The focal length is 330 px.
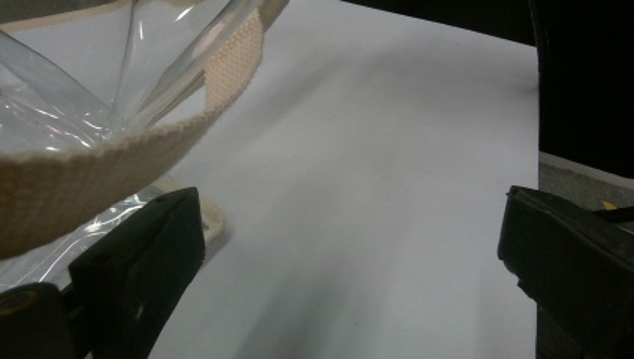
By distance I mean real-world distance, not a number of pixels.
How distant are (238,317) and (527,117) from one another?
321 millimetres

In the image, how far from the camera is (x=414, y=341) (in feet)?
0.466

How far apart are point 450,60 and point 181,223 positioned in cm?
41.8

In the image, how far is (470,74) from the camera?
38.2 cm

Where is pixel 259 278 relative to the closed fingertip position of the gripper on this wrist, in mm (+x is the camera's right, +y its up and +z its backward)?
(-37, -40, -42)

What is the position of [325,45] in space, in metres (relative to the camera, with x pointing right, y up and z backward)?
(0.009, 0.161, -0.388)

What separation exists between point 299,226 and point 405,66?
0.269 m

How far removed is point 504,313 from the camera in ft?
0.516

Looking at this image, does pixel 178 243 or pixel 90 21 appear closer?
pixel 178 243

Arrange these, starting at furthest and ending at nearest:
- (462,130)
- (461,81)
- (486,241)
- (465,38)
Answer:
1. (465,38)
2. (461,81)
3. (462,130)
4. (486,241)

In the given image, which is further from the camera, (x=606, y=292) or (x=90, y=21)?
(x=90, y=21)

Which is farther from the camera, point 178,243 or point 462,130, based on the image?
point 462,130

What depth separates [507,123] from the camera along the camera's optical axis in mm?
303

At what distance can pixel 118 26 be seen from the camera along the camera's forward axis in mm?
376

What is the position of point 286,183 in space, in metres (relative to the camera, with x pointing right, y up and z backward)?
(-0.020, -0.002, -0.208)

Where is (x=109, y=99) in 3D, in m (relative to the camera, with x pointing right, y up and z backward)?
(-0.167, 0.065, -0.260)

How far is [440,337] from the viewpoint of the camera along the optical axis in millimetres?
145

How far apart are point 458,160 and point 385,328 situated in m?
0.152

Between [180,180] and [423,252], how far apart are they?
150mm

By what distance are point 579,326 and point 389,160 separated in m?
0.175

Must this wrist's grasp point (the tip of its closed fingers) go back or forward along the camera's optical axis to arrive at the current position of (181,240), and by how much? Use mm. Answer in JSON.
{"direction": "back", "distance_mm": 38}

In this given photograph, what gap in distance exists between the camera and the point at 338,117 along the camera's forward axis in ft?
0.899

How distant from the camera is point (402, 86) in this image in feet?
1.096

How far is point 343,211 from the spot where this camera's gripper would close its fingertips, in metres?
0.083

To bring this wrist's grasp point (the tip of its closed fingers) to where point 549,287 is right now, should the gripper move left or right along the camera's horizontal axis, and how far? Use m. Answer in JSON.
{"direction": "right", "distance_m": 0.046}

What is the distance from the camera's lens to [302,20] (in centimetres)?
44.9

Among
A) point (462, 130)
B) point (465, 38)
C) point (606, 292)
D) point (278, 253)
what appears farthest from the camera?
point (465, 38)
